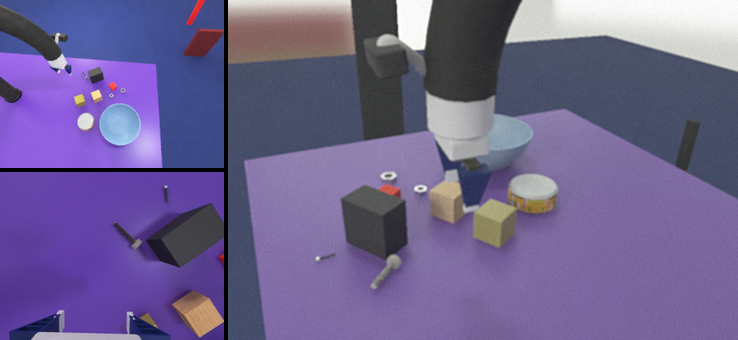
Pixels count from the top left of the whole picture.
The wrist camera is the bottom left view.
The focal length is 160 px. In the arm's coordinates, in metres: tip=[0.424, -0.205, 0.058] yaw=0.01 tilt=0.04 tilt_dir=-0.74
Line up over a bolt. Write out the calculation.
Bolt: pixel (128, 236)
Going straight down, the gripper lands at: (98, 283)
Error right in the picture ~ 0.051 m
Error up in the picture ~ 0.084 m
Picture right, in the arm's axes = (cos(yaw), sin(yaw)) = (cos(0.01), sin(0.01)) = (1.000, 0.010)
Picture up, in the arm's axes = (-sin(yaw), cos(yaw)) = (-0.010, 1.000)
Move = error right * picture right + error up * picture up = 0.051 * (1.000, 0.010) + 0.084 * (-0.010, 1.000) = (0.050, 0.085) m
New position = tip + move = (0.424, -0.205) + (0.050, 0.085) = (0.474, -0.120) m
Length of the move = sqrt(0.050**2 + 0.085**2) = 0.099 m
Lined up to begin with (within 0.02 m)? 0.099 >= 0.02, so no
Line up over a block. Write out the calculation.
Block: pixel (188, 235)
Going straight down, the gripper lands at: (98, 283)
Error right in the picture ~ 0.118 m
Error up in the picture ~ 0.086 m
Picture right, in the arm's axes = (cos(yaw), sin(yaw)) = (cos(0.01), sin(0.01)) = (1.000, 0.010)
Picture up, in the arm's axes = (-sin(yaw), cos(yaw)) = (-0.010, 1.000)
Move = error right * picture right + error up * picture up = 0.118 * (1.000, 0.010) + 0.086 * (-0.010, 1.000) = (0.117, 0.087) m
New position = tip + move = (0.424, -0.205) + (0.117, 0.087) = (0.541, -0.118) m
Length of the move = sqrt(0.117**2 + 0.087**2) = 0.146 m
Lined up to begin with (within 0.02 m)? 0.146 >= 0.02, so no
